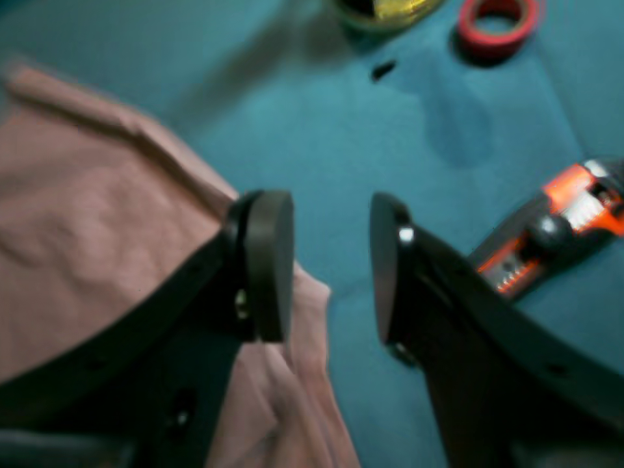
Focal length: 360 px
- Distance from the orange utility knife located at (562,227) to the T-shirt located at (41,214)?
Options: 24.0 centimeters | 58.7 centimeters | 37.5 centimeters | 91.9 centimeters
- 37.5 centimeters
- What's the 3D distance the red tape roll located at (496,19) to the surface at (545,301)?
Options: 37.0 centimeters | 18.9 centimeters
- 18.9 centimeters
- What is the depth value of the T-shirt located at (41,214)?
Options: 30.3 centimeters | 7.9 centimeters | 15.5 centimeters | 59.4 centimeters
- 30.3 centimeters
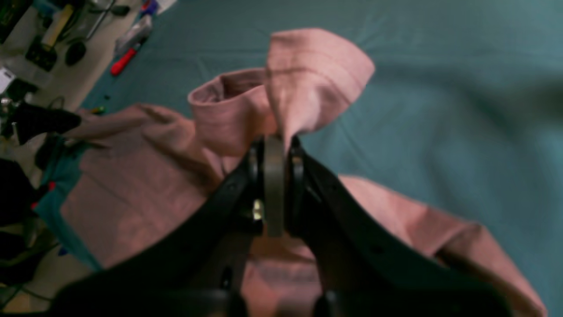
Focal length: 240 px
- Distance from the surface at (129,146) to the shirt located at (308,83)?
Options: 87.9 centimeters | 42.6 centimeters
- 42.6 centimeters
- What's the 3D distance the surface at (472,125) to the surface at (460,228)?
Options: 9.0 centimeters | 19.2 centimeters
- 9.0 centimeters
- What is the depth value of the surface at (370,154)?
Options: 10.8 centimeters | 4.9 centimeters | 23.7 centimeters | 2.2 centimeters
- 23.7 centimeters
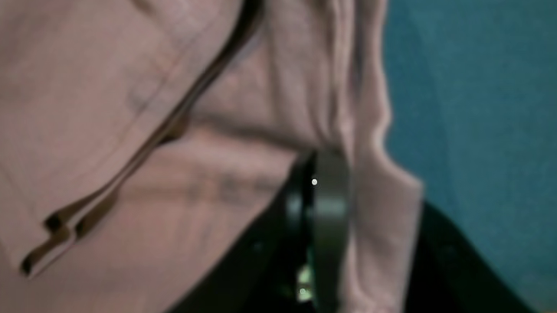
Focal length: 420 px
- Distance from the surface at (404,146) to the surface at (556,219)?
Options: 4.6 centimeters | 3.1 centimeters
- 4.6 centimeters
- What's the 3D distance the surface at (358,82) to the surface at (240,101)?
Options: 7.0 centimeters | 4.1 centimeters | 12.1 centimeters
- 4.1 centimeters
- What is the depth value of the surface at (240,101)?
Options: 13.6 centimeters | 28.9 centimeters
- 13.6 centimeters
